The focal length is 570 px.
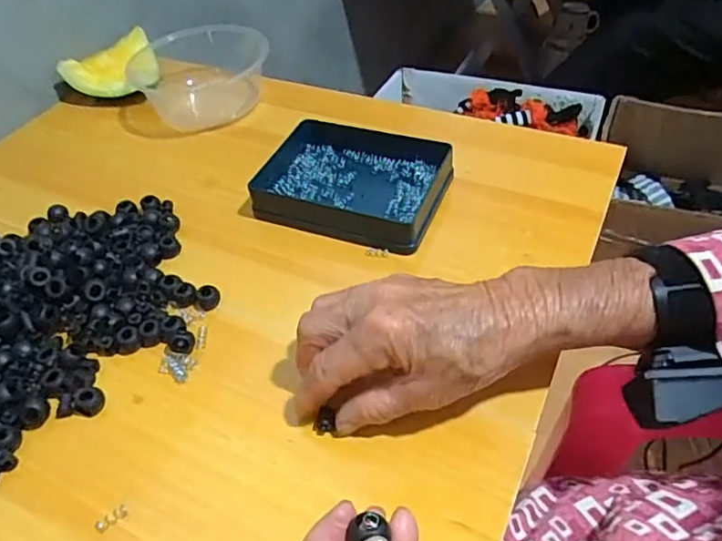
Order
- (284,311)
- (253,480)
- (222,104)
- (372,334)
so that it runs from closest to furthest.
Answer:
1. (372,334)
2. (253,480)
3. (284,311)
4. (222,104)

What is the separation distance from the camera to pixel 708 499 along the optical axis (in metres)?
0.315

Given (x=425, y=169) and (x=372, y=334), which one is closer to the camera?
(x=372, y=334)

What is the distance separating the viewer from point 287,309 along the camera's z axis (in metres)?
0.411

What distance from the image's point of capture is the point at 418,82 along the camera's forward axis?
109.4 cm

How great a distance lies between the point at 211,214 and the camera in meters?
0.489

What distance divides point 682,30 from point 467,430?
84.8 cm

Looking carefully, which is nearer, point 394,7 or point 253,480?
point 253,480

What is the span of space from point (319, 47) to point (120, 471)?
3.113ft

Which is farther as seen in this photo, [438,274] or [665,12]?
[665,12]

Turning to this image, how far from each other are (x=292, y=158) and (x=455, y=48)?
1.049 m

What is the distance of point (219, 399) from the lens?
36.7cm

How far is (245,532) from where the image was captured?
0.310m

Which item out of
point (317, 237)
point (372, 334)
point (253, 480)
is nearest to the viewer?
point (372, 334)

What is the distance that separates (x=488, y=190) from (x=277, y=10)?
0.715 meters

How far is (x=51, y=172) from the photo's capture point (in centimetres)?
55.2

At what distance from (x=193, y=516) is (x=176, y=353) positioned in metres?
0.112

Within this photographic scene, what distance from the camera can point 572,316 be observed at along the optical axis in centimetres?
30.4

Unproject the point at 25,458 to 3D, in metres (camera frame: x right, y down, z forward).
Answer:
(-0.205, 0.115, 0.350)

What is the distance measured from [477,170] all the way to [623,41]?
2.064 feet

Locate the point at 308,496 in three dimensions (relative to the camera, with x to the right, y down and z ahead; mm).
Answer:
(-29, 125, 319)

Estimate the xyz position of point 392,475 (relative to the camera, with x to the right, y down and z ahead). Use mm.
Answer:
(18, 115, 324)

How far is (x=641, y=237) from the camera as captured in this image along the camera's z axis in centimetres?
79.8
